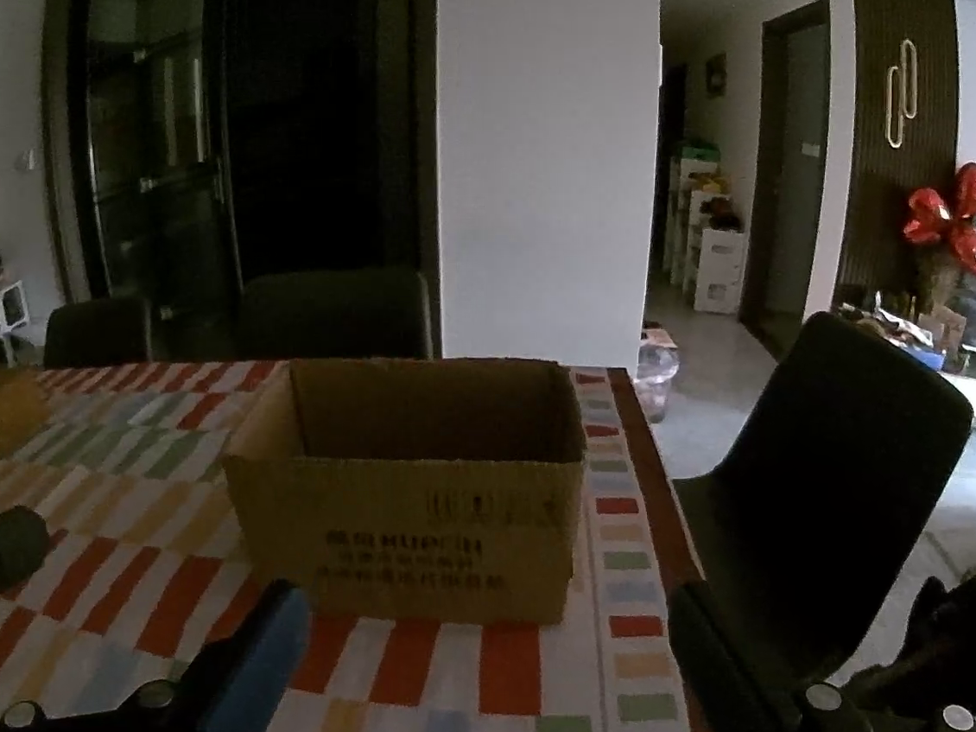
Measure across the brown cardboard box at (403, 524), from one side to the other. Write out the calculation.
Actual span ~ 20.2 cm
Edge pixels: (403, 360), (403, 616)
Apparent span = 616 - 360 = 256 px
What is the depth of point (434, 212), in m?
1.392
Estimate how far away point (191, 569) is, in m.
0.418
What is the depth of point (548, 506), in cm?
31.4
